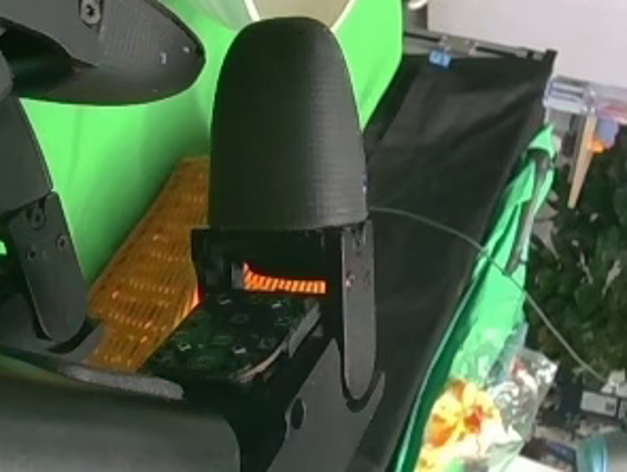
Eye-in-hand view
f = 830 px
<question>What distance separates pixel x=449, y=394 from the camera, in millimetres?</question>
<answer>1105 millimetres.</answer>
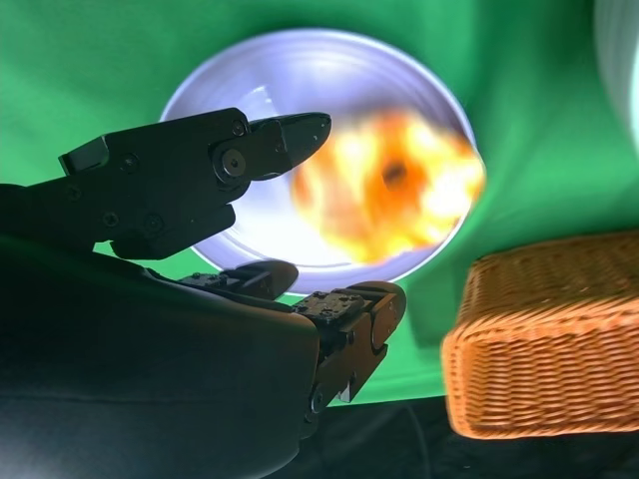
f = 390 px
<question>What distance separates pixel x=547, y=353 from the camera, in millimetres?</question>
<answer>360 millimetres.</answer>
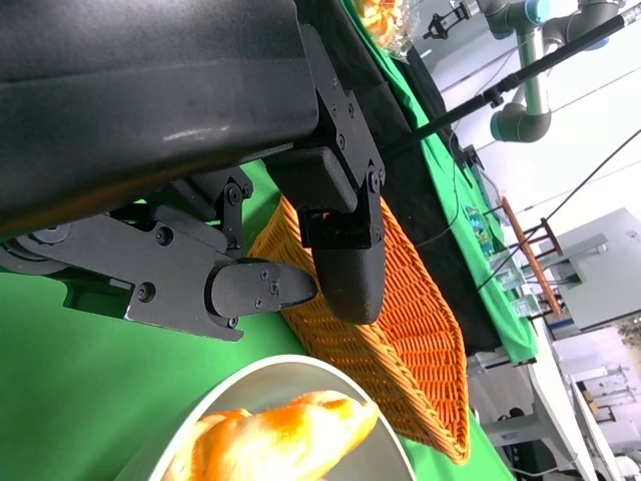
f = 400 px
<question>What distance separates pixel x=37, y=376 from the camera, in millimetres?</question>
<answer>181 millimetres.</answer>
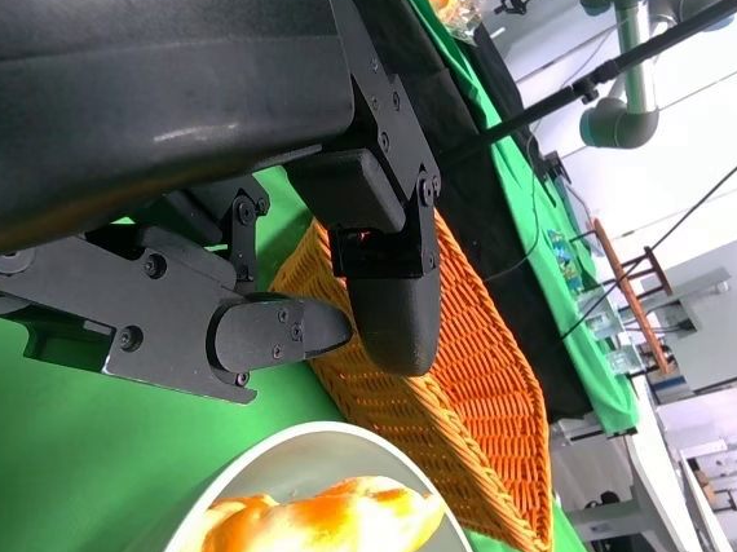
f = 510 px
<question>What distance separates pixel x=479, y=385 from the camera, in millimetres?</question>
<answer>477 millimetres.</answer>
